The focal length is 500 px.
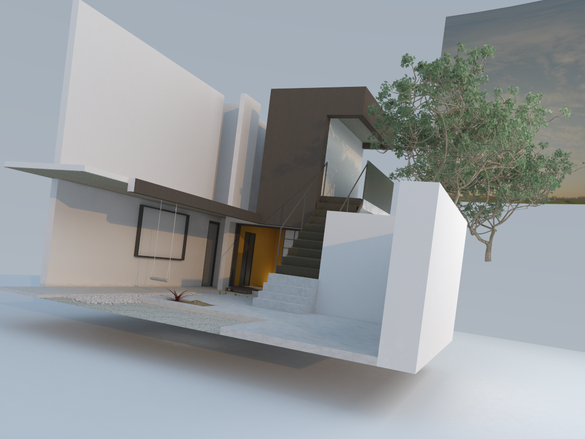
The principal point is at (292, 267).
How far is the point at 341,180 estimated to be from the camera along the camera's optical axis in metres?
15.1

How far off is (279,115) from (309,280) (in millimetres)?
5432

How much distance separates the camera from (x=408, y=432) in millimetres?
5905

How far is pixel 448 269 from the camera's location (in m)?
7.99

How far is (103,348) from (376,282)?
542 cm

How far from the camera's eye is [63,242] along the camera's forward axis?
1044 centimetres

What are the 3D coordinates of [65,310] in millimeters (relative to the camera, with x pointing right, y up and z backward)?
(-5340, -1022, -11860)

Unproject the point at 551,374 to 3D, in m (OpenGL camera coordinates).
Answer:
(5.84, -2.41, -11.40)

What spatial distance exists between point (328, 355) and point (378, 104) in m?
9.68

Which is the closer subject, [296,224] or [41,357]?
[41,357]

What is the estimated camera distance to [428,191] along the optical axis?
20.3 ft

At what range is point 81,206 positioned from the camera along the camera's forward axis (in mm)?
10766

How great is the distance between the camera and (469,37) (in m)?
23.7

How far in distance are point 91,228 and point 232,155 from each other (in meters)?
5.96

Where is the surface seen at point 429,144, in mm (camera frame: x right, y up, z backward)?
(3361, 2990, -12338)

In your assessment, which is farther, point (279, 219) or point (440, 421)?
point (279, 219)

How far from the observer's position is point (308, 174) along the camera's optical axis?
1351cm

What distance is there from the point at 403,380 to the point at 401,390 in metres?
0.73

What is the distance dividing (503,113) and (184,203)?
7.25m

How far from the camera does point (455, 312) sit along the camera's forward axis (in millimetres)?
9869

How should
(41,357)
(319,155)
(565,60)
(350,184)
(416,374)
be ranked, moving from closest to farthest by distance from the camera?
1. (41,357)
2. (416,374)
3. (319,155)
4. (350,184)
5. (565,60)

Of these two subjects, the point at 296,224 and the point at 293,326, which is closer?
the point at 293,326

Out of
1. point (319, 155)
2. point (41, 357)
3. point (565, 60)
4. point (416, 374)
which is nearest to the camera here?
point (41, 357)
